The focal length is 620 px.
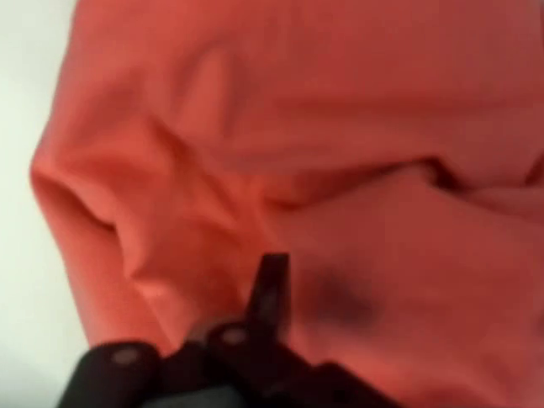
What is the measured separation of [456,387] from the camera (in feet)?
0.512

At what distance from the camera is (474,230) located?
0.159m

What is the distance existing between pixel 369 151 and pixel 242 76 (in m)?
0.039

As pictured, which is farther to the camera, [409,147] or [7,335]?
[7,335]

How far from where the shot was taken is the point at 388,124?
163 millimetres

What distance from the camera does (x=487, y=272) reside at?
15.8 centimetres

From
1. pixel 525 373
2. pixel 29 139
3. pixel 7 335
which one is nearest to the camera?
pixel 525 373

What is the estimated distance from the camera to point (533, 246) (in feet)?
0.520

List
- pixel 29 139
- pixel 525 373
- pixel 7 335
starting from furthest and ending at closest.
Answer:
pixel 7 335 > pixel 29 139 > pixel 525 373

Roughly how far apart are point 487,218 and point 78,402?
4.27 inches

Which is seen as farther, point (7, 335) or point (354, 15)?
point (7, 335)

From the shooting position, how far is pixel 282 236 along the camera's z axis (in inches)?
6.51

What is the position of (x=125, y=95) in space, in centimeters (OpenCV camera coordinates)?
(-3.8, -2.9, 16.8)

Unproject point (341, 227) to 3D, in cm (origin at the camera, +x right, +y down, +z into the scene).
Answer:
(1.9, 0.6, 16.2)

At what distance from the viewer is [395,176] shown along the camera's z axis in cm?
16.2

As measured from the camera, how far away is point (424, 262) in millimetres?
159

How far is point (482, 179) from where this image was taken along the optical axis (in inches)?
6.45

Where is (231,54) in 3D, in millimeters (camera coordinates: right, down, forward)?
(-10, -39, 164)

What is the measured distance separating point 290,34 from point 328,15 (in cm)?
1.1

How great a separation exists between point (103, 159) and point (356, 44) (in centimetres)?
7.4

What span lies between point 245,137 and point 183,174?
2.0 cm

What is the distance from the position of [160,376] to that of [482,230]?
0.300 ft

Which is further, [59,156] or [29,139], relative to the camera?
[29,139]
